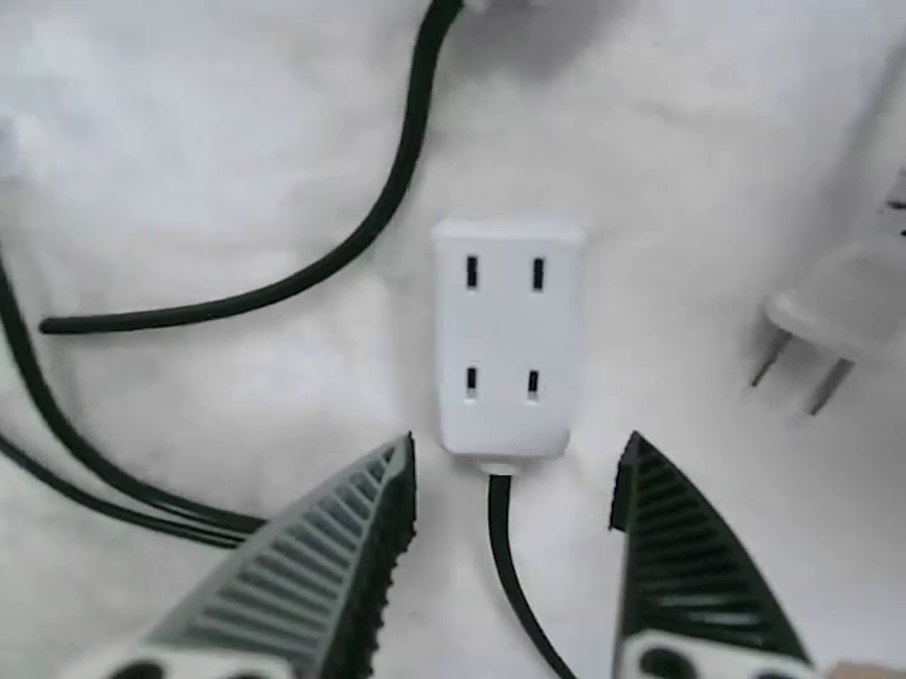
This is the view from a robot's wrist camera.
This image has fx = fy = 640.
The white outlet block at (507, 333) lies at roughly 12.1 centimeters from the camera.
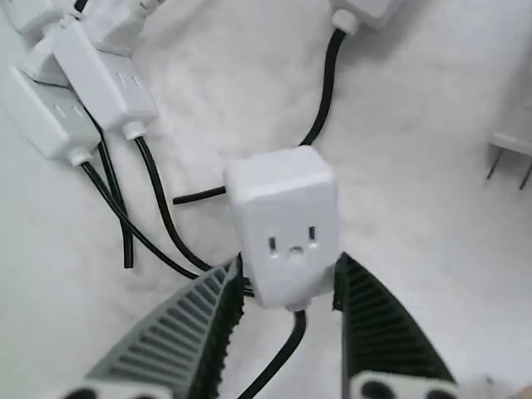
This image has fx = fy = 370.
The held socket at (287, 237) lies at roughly 11.7 centimeters from the camera.
